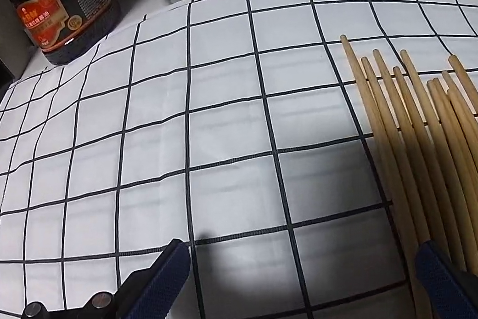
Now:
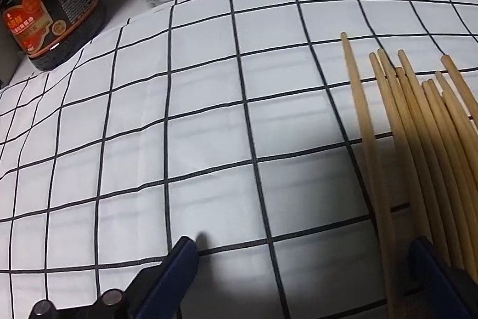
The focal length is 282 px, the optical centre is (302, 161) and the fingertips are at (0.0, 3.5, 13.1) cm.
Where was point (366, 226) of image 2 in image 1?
[379, 214]
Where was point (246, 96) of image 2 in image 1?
[265, 92]
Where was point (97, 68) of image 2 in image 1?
[115, 62]
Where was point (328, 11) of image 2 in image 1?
[341, 12]
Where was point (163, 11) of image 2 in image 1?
[180, 9]
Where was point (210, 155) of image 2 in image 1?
[231, 146]
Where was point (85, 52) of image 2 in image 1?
[101, 47]
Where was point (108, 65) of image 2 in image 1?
[127, 60]
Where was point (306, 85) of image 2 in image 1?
[322, 82]
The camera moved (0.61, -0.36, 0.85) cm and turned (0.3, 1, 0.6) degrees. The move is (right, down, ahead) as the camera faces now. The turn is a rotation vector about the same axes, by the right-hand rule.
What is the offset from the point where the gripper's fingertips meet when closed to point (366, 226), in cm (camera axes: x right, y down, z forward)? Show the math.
Match in image 1: (379, 214)
Lens distortion: too large to triangulate
Depth by eye ~ 12.2 cm
Right of the camera = (x - centre x) * depth / focal length = (366 - 302) * 12.2 / 282 = 2.8 cm
Down from the camera = (y - centre y) * depth / focal length = (226 - 161) * 12.2 / 282 = 2.8 cm
Offset = (right, down, depth) - fingertips = (2.8, 2.8, 12.2) - (0.0, 3.5, 13.1) = (2.8, -0.7, -0.9) cm
Would the fingertips close on that exact spot? maybe
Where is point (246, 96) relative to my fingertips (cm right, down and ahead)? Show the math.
Match in image 1: (265, 92)
Lens distortion: too large to triangulate
Depth by eye ~ 15.6 cm
Right of the camera = (x - centre x) * depth / focal length = (246 - 302) * 15.6 / 282 = -3.1 cm
Down from the camera = (y - centre y) * depth / focal length = (96 - 161) * 15.6 / 282 = -3.6 cm
Offset = (right, down, depth) - fingertips = (-3.1, -3.6, 15.6) - (0.0, 3.5, 13.1) = (-3.1, -7.1, 2.5) cm
Would the fingertips close on that exact spot? no
